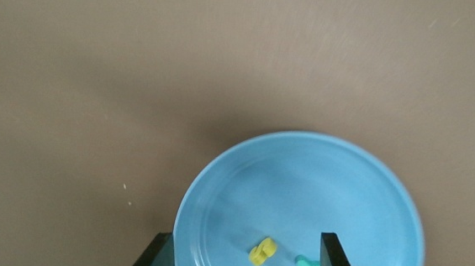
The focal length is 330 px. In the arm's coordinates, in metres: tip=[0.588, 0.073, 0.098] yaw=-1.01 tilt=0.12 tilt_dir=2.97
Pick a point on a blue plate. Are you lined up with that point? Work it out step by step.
Blue plate: at (290, 186)
Where the gripper would land: (264, 176)
Gap right in the picture ≈ 0.020 m
Gap up in the picture ≈ -0.009 m
Picture right, in the arm's axes = (cos(yaw), sin(yaw)) = (cos(-1.01), sin(-1.01)) = (0.532, -0.847)
Picture up, in the arm's axes = (-sin(yaw), cos(yaw)) = (0.847, 0.532)
Move = gap right × picture right + gap up × picture up = 0.020 × (0.532, -0.847) + (-0.009) × (0.847, 0.532) = (0.003, -0.022) m
New position = tip + move = (0.588, 0.073) + (0.003, -0.022) = (0.591, 0.051) m
Distance to move = √(0.003² + (-0.022)²) = 0.022 m
Lined up (within 0.02 m)? 0.022 ≥ 0.02, so no
